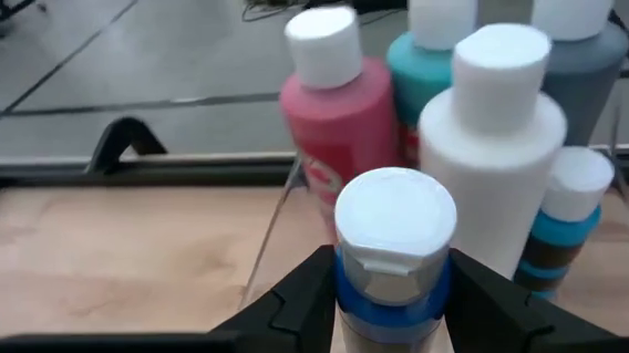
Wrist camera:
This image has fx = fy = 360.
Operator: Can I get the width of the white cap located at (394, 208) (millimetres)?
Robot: ~25 mm
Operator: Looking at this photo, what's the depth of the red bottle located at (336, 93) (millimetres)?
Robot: ~147 mm
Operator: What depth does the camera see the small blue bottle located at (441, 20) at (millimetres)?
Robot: ~144 mm
